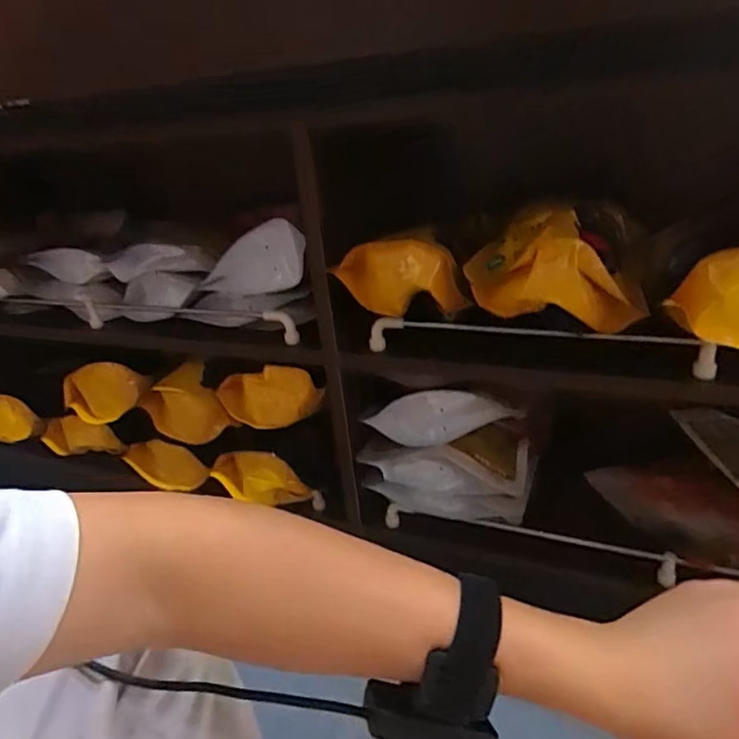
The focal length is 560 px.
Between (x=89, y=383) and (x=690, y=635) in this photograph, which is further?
(x=89, y=383)

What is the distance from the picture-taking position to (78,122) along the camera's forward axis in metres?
0.493

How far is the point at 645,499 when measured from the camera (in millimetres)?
594

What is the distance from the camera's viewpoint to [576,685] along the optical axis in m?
0.279

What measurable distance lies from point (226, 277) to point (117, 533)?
0.344 meters

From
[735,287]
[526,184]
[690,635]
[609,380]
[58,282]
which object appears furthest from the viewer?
[58,282]

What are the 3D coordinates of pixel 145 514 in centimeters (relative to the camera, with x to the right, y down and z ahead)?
(-11.3, 7.3, 27.8)

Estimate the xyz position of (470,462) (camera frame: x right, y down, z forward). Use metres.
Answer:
(0.096, 0.089, 0.542)

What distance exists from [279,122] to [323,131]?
0.041 meters

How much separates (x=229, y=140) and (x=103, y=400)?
35.4 cm

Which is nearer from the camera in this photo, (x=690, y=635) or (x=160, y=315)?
(x=690, y=635)

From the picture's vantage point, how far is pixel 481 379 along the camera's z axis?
0.500 meters

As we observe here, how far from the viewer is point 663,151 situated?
1.931ft

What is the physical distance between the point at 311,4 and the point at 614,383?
0.437 metres

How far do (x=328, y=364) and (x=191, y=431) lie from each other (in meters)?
0.200

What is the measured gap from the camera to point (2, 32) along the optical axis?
44.3 cm

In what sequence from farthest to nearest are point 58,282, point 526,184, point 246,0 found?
point 58,282 > point 526,184 > point 246,0

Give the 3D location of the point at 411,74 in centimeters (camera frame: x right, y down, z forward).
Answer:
(2.9, -20.3, 37.5)

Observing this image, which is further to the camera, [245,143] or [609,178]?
[609,178]

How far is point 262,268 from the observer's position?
55.7 cm

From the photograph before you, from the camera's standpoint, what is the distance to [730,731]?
262mm

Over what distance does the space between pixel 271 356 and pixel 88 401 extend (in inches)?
10.60

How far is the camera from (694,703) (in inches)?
10.52
